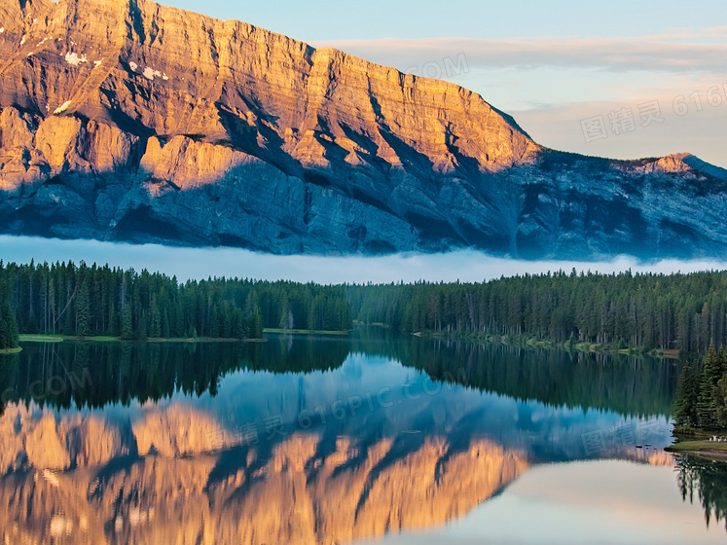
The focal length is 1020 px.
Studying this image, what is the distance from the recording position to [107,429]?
7232cm

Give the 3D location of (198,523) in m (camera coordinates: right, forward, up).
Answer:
(-7.44, 45.50, -11.27)

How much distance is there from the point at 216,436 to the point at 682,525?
114 ft

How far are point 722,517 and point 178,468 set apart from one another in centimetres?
2929

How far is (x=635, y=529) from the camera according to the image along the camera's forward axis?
46749mm

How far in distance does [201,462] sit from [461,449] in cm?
1895

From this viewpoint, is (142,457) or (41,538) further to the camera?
(142,457)

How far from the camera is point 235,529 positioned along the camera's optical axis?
45.0m

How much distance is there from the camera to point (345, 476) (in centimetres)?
5852

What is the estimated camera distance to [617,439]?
74.5 m

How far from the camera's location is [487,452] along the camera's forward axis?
226 ft

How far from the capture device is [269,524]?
152 feet

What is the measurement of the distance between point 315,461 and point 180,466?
28.3 ft

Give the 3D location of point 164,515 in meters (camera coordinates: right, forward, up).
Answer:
(-9.15, 46.55, -11.19)

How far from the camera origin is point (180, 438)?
69801 mm

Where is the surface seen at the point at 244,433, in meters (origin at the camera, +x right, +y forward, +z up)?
(-8.63, 73.72, -11.70)

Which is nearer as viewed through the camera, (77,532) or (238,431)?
(77,532)

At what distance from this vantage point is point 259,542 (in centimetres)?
4333

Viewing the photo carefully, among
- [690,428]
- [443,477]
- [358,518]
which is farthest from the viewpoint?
[690,428]

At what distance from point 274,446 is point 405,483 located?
45.1 feet

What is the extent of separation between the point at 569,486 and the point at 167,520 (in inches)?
919

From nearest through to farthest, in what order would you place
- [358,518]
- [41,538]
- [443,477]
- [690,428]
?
1. [41,538]
2. [358,518]
3. [443,477]
4. [690,428]

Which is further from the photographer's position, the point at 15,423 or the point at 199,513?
the point at 15,423
